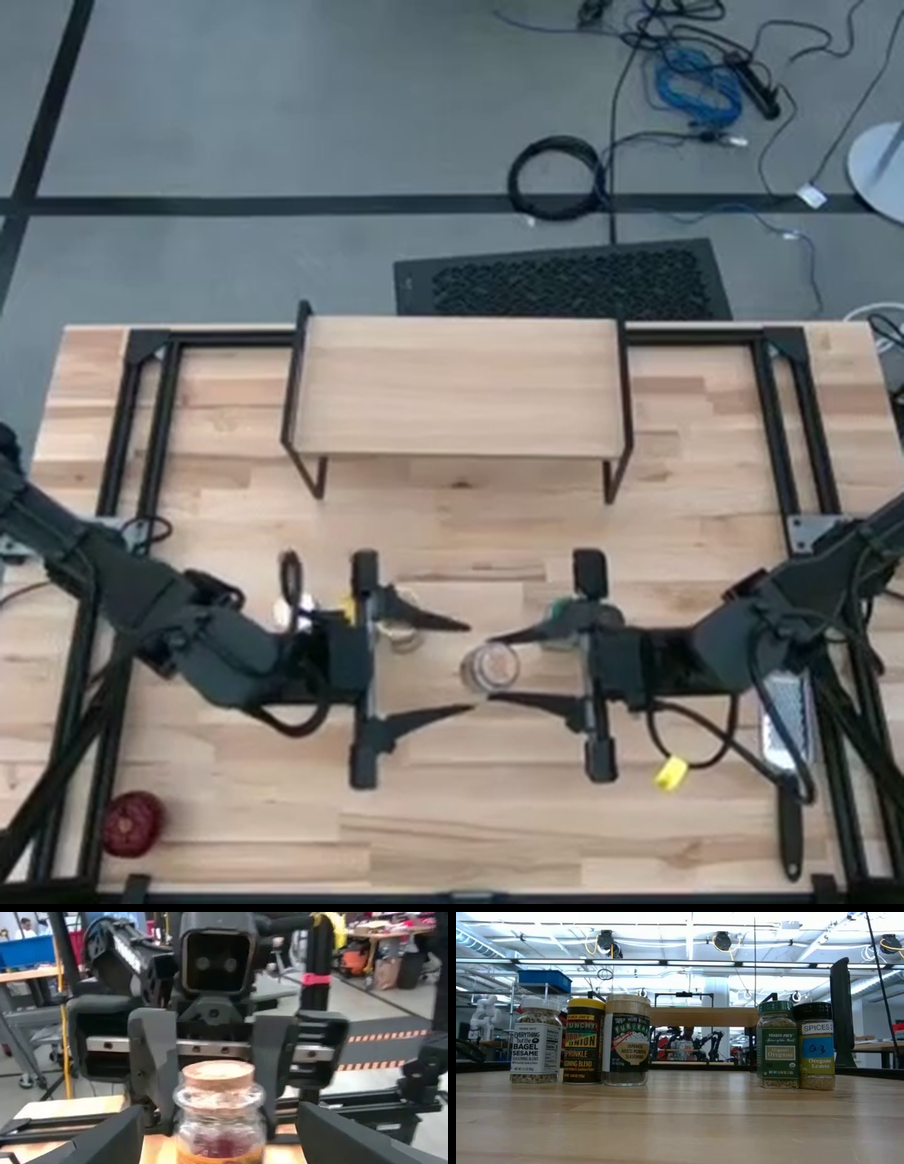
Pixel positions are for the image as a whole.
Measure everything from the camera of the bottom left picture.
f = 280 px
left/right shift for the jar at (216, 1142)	Left 0.2 centimetres.
